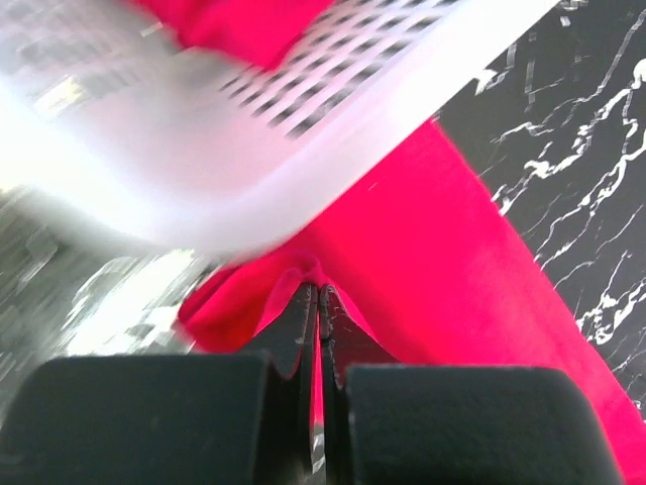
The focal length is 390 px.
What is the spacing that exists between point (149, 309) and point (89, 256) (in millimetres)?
39

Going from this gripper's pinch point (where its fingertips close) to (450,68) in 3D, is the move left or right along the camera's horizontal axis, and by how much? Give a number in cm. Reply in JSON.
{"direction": "right", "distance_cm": 3.3}

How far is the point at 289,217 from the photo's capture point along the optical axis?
0.094 m

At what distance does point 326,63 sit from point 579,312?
0.322 m

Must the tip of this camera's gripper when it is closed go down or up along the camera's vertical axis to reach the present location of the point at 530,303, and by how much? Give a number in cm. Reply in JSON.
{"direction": "down", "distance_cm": 2.4}

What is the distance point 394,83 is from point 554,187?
8.97 inches

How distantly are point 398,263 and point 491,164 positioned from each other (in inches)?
3.38

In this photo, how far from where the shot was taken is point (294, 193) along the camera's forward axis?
0.093 m

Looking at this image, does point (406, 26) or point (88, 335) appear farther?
point (88, 335)

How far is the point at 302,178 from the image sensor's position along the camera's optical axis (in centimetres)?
9.3

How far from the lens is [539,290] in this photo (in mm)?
296

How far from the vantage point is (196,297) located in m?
0.203

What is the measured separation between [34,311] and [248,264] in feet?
0.327

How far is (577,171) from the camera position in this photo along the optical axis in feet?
0.902

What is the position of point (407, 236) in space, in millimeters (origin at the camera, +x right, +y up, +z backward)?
(50, 6, -236)

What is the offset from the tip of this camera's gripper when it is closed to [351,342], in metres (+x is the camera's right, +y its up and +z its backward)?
(0.008, -0.003, 0.059)

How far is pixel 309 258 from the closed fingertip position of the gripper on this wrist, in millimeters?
67

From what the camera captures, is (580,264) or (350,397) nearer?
(350,397)

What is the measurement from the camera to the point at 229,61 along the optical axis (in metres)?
0.158

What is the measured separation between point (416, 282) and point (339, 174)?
0.550 ft

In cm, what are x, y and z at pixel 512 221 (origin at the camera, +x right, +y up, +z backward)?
(12.8, 1.7, -26.8)

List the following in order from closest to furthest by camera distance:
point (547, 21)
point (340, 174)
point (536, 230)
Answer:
point (340, 174), point (547, 21), point (536, 230)

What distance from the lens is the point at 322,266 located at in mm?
221

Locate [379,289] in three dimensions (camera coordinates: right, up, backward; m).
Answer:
(0.033, -0.026, -0.239)

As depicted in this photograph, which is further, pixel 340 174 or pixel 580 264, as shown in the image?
pixel 580 264

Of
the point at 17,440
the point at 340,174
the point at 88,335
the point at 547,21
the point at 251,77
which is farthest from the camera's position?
the point at 547,21

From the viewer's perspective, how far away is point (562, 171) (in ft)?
0.885
